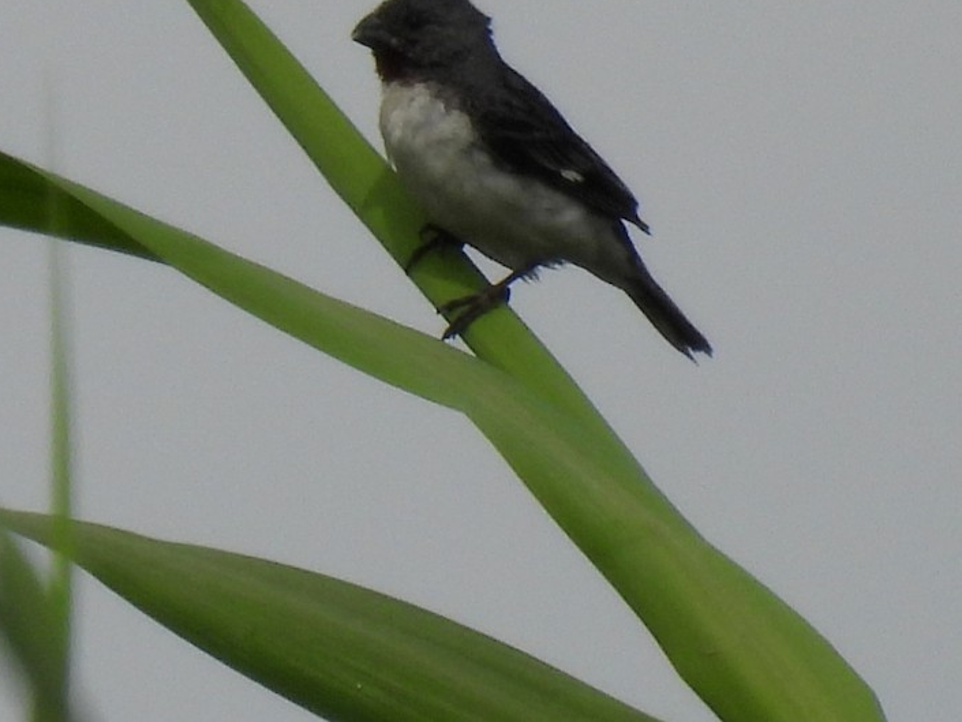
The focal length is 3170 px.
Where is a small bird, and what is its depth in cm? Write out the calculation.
Location: (500, 159)
Endpoints: (374, 11), (689, 355)
Apparent size = √((689 - 374)² + (355 - 11)²) = 466 px
Real size ≈ 10.2 cm
Distance from the camera = focal length · real size / apparent size = 3170 · 10.2 / 466 = 69.4 cm
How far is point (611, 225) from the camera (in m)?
0.708
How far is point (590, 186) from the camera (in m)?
0.699
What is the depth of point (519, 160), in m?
0.685
